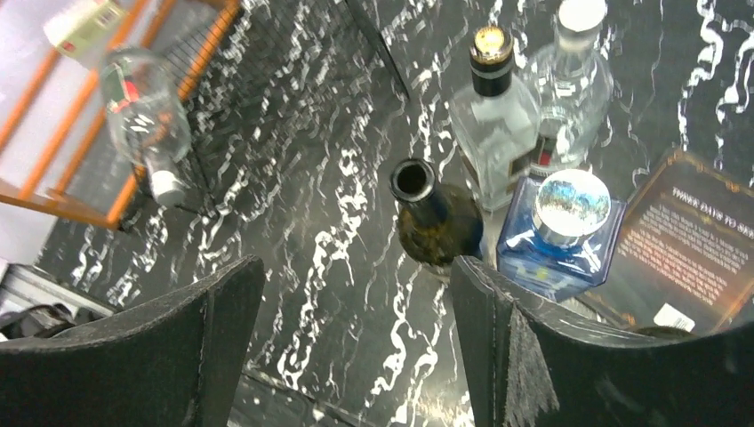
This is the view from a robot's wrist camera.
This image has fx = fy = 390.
Q: Does hugging the right side of the frame give less or more clearance from the dark bottle cap at 493,40 than hugging the left side?
A) more B) less
A: B) less
Q: After a horizontal flip of the image, would the dark booklet at 679,284 sit on the left side of the dark bottle cap at 493,40?
A) yes B) no
A: A) yes
Q: Measuring the gap starting at the gripper and ending at the dark booklet at 679,284, which direction would the ruler point, from the camera's view, left or right?
A) right B) left
A: A) right
